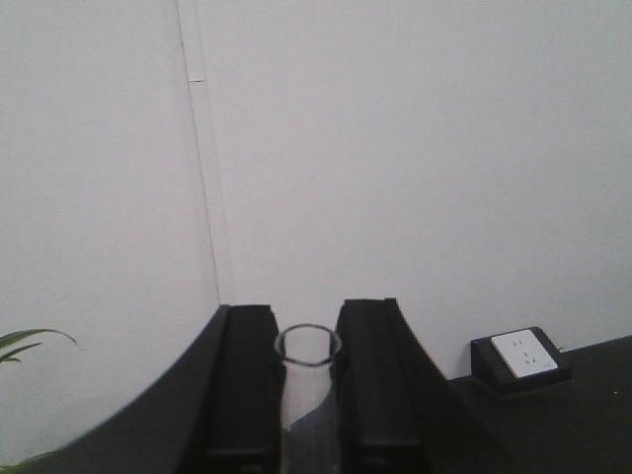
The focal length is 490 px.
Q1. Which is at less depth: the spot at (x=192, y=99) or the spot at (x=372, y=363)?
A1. spot at (x=372, y=363)

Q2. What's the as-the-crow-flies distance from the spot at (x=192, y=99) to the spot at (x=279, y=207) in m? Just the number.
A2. 0.215

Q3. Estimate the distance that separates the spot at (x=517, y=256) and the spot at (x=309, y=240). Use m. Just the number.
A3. 0.416

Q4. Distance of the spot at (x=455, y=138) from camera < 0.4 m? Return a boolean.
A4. False

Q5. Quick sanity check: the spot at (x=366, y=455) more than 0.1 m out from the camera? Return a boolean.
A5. False

